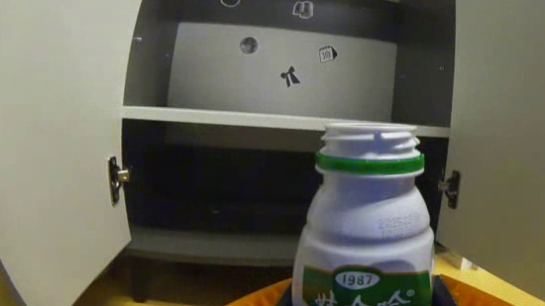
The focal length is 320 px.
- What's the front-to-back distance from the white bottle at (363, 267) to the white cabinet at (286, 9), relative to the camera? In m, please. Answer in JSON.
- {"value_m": 0.546}
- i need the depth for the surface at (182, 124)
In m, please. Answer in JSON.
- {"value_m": 0.652}
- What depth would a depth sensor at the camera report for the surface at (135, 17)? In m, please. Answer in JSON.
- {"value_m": 0.359}
